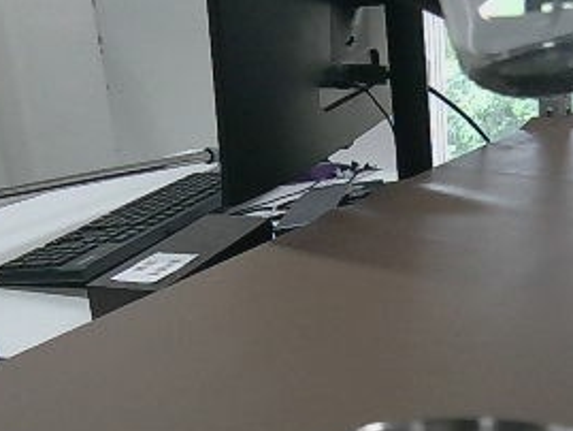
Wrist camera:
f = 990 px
**Question:** Say whether point 484,404 sits closer to the lens than point 429,293 does.
**Answer:** yes

**Question:** Judging by depth only, is point 265,114 nearer to the viewer than point 133,210?
**Answer:** yes

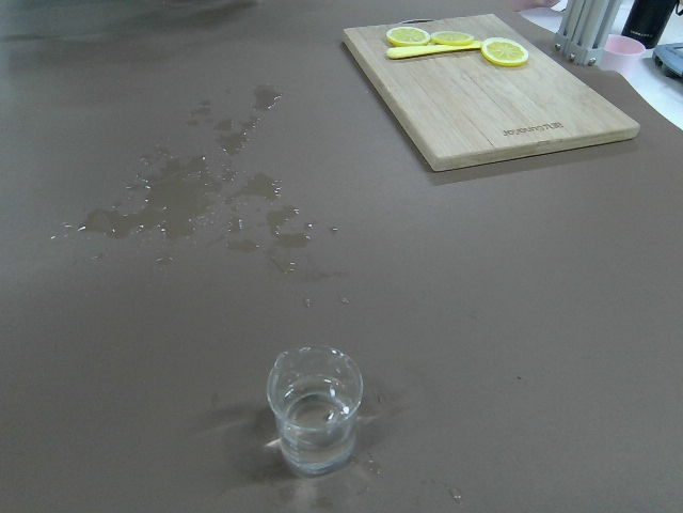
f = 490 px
**Question:** Say whether point 568,76 sits closer to the lens than point 344,244 does.
**Answer:** no

**Question:** Judging by depth only, is point 80,463 nearer to the viewer than point 379,314?
**Answer:** yes

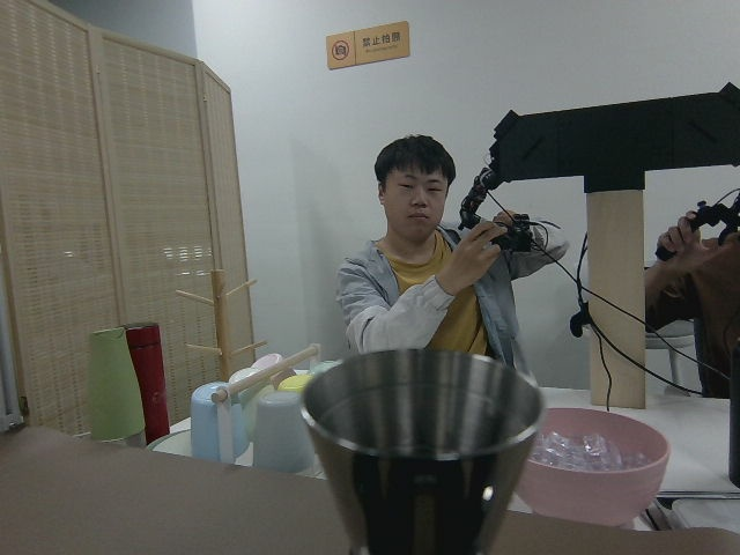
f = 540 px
**Question:** Say whether point 78,246 sits closer to the lens than point 611,281 does.
**Answer:** no

**Question:** Judging by depth only, is point 260,385 nearer to the viewer than point 182,267?
**Answer:** yes

